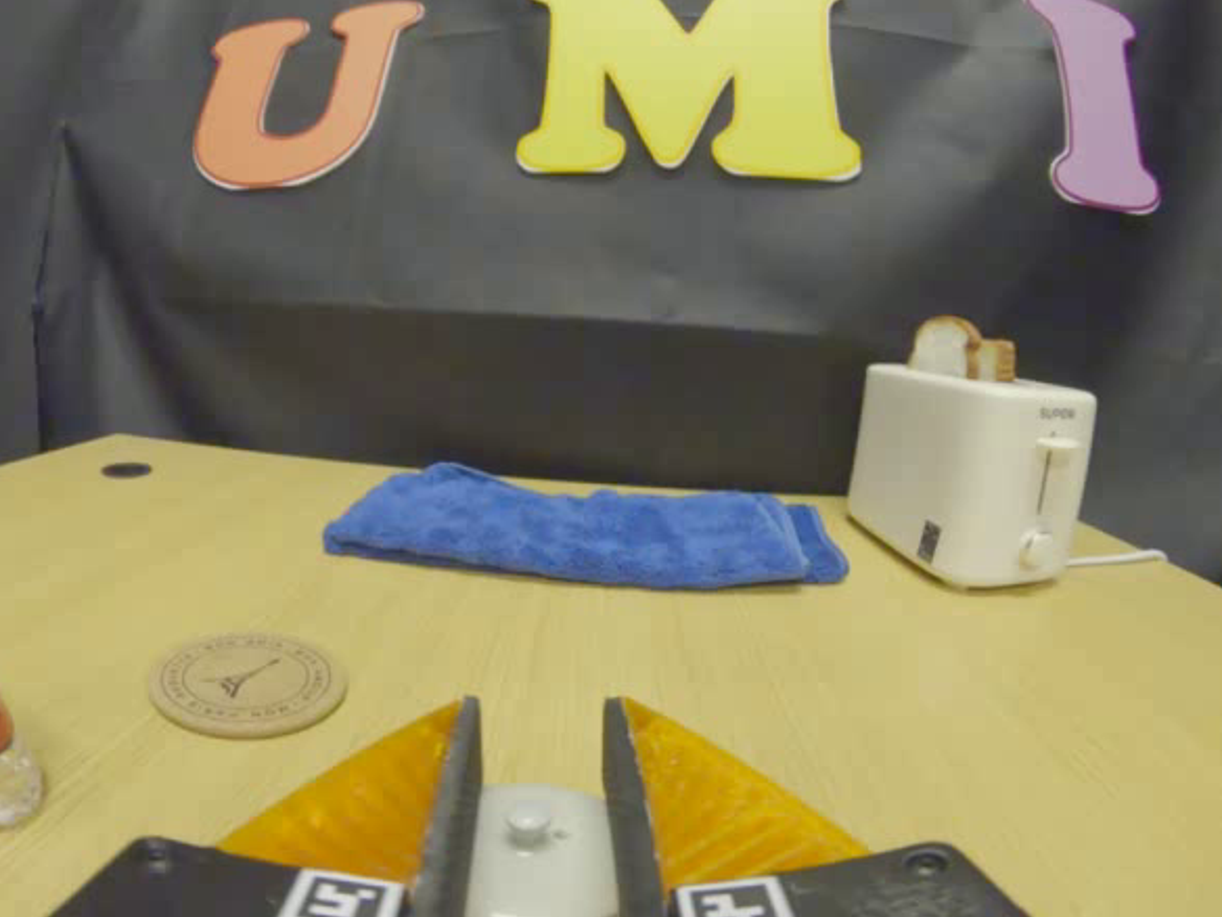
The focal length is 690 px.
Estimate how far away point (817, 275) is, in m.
0.62
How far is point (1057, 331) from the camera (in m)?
0.56
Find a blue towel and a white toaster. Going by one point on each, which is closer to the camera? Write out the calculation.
Blue towel: pixel (442, 516), depth ≈ 51.3 cm
White toaster: pixel (974, 446), depth ≈ 40.7 cm
Comparison: 40.7 < 51.3
Closer: white toaster
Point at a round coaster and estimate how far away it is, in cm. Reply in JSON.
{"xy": [247, 683], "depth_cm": 27.3}
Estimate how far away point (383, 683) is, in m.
0.30
